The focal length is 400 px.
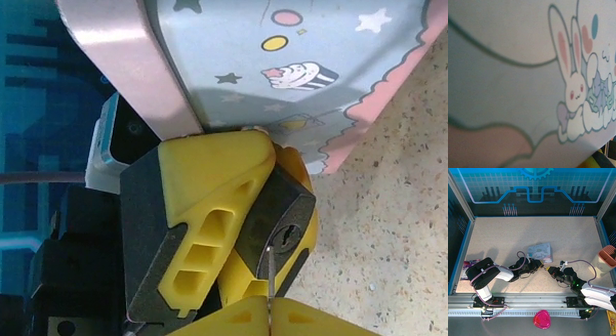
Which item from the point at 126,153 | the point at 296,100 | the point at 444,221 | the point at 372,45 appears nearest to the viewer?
the point at 372,45

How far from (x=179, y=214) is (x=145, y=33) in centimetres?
6.0

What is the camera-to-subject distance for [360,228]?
206mm

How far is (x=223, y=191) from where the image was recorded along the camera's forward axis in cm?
12.1

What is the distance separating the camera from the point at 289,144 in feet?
0.45

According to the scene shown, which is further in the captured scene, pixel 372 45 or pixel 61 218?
pixel 61 218

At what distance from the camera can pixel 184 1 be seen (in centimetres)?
7.0

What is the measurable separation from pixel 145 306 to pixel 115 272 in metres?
0.04

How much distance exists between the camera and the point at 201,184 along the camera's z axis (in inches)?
4.87

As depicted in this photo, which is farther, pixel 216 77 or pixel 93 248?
pixel 93 248

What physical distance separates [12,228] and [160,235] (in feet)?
2.28

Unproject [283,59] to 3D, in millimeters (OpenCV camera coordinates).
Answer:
(12, -22, 81)

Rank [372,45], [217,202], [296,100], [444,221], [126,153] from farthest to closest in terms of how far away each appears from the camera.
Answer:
1. [126,153]
2. [444,221]
3. [217,202]
4. [296,100]
5. [372,45]

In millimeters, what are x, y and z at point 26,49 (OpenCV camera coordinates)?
(-369, -223, 795)

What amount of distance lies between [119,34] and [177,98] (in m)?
0.03

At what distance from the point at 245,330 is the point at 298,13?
0.06m

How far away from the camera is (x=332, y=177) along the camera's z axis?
0.23 meters

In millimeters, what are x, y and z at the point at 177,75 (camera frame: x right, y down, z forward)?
(-10, -21, 91)

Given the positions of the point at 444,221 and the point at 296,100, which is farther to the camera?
the point at 444,221

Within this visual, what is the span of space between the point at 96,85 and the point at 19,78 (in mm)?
133

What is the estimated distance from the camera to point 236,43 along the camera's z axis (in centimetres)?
7.8

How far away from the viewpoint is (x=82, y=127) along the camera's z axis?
0.79 meters

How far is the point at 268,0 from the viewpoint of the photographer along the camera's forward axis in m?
0.07
